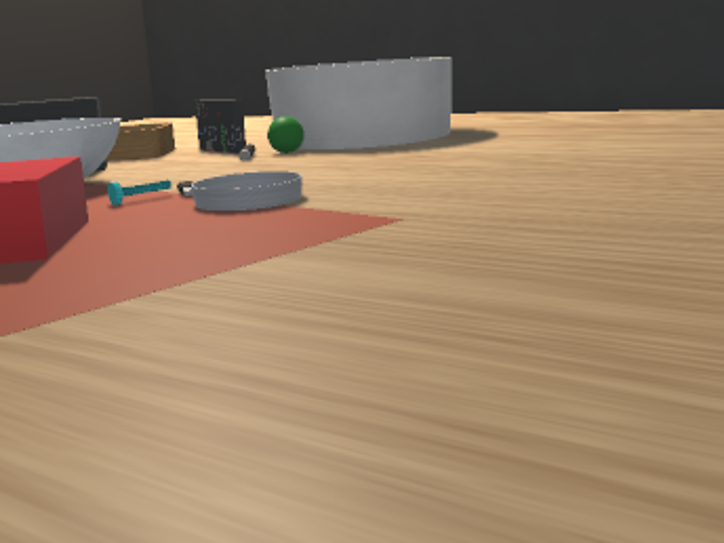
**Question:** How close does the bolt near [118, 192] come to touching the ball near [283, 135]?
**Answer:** 10 in

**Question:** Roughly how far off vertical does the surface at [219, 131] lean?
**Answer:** 0 degrees

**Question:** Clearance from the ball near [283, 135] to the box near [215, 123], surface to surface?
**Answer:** 2 in

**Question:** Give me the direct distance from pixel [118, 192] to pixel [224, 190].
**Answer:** 5 in

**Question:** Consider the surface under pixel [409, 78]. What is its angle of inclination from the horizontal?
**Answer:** 88 degrees

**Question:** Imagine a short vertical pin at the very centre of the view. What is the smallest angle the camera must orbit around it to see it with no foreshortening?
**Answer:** 15 degrees

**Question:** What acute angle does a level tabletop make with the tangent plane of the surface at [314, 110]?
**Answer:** 86 degrees

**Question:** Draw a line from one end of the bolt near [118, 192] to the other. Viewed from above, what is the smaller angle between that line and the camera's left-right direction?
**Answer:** 39 degrees

